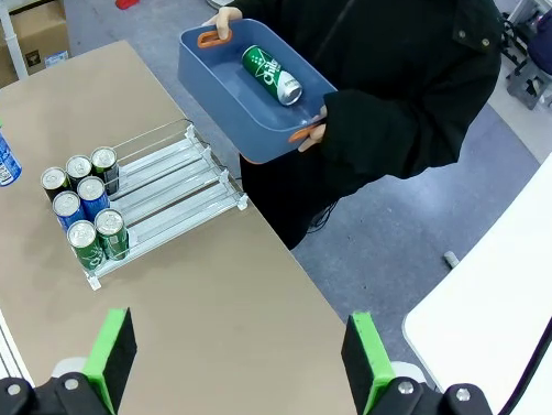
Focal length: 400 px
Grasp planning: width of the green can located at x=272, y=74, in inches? I'd estimate 2.1 inches.
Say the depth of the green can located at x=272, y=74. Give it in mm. Roughly 717 millimeters from the viewpoint.
